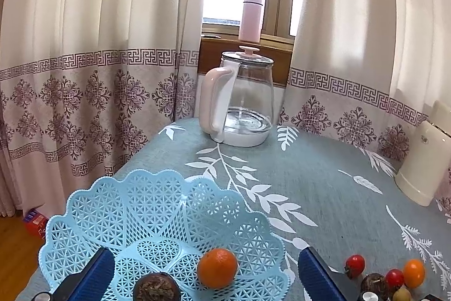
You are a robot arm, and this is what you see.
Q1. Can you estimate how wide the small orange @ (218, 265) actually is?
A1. Something like 35 mm.

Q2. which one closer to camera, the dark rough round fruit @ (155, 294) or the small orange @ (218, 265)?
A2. That would be the dark rough round fruit.

